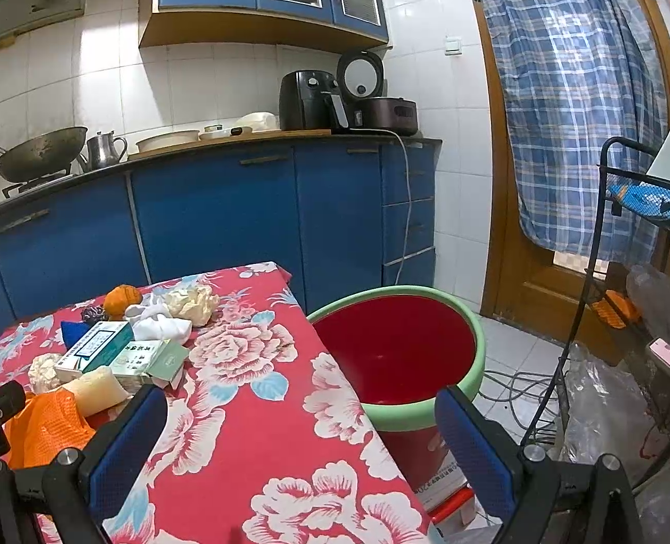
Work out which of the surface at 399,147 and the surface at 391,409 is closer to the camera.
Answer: surface at 391,409
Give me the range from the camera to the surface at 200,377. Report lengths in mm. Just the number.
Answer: 267
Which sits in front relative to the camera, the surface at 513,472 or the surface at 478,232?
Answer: surface at 513,472
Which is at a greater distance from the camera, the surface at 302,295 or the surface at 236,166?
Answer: surface at 302,295
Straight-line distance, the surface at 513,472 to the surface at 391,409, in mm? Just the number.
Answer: 216
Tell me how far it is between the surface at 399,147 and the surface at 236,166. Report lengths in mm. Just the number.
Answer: 681
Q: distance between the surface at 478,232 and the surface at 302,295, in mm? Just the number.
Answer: 845
